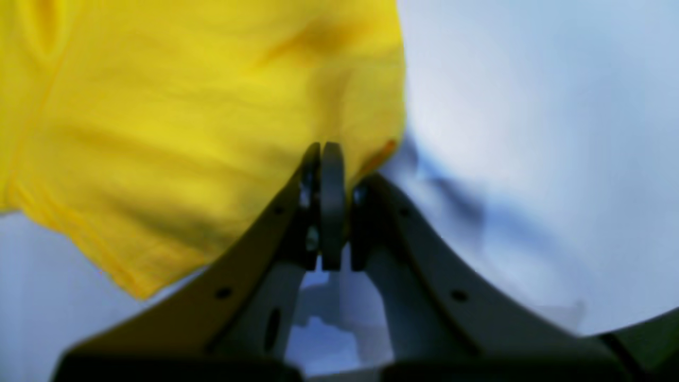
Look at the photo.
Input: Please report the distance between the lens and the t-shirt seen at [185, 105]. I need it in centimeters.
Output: 13.4 cm
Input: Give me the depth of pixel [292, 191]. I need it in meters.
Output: 0.092 m
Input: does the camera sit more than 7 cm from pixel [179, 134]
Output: yes
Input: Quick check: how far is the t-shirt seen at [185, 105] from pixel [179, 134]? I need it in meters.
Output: 0.014 m
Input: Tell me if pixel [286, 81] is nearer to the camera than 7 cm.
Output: no
